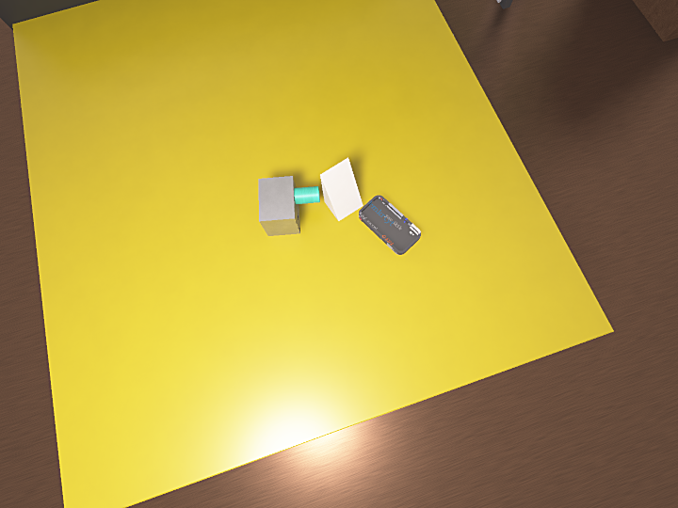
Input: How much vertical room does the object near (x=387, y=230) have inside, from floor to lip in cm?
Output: Roughly 0.8 cm
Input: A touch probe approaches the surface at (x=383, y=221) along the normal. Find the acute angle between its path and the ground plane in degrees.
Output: Roughly 90 degrees
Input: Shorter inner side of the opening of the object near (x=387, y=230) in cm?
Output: Roughly 5.7 cm
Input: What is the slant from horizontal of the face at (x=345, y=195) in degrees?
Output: Roughly 66 degrees
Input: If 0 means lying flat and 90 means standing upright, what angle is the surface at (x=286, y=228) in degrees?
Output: Roughly 90 degrees
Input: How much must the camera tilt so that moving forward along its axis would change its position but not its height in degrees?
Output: Roughly 73 degrees
